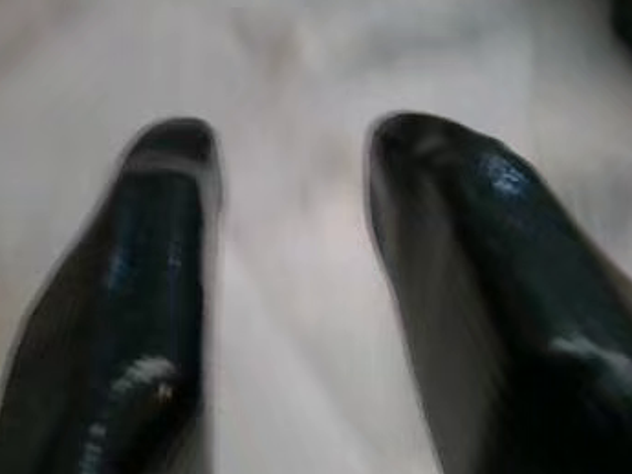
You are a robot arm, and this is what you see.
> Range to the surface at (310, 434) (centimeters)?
About 76.7 cm from the camera.
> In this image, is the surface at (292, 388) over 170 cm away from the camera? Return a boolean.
false
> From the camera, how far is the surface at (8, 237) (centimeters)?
83.1 cm.
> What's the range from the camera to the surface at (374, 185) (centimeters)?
Estimated at 9.6 cm.
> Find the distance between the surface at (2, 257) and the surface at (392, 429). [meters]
Around 0.471 m.
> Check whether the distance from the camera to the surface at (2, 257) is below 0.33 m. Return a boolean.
false
